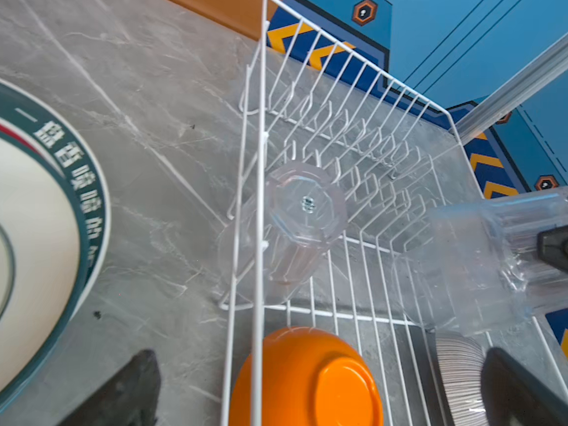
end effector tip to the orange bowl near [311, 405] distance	13.2 centimeters
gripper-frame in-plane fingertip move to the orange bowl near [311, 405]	left: 0.5 centimeters, down: 11.7 centimeters
